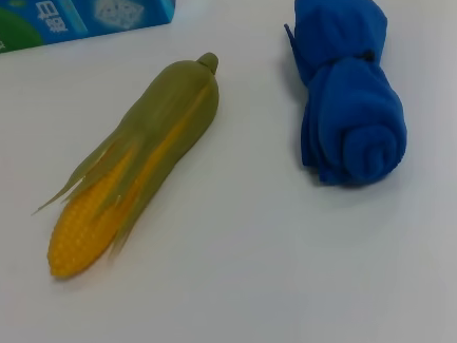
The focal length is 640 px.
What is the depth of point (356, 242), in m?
0.40
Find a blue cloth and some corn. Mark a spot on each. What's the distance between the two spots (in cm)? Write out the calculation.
Blue cloth: pixel (353, 136), depth ≈ 38.9 cm
Corn: pixel (122, 173), depth ≈ 40.1 cm
Gap in the image plane ≈ 14.4 cm
Depth gap = 40.1 - 38.9 = 1.2 cm
Distance = sqrt(gap in the image plane^2 + depth gap^2) = sqrt(14.4^2 + 1.2^2) = 14.4 cm
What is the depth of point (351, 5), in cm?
43.6
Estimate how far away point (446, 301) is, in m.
0.37
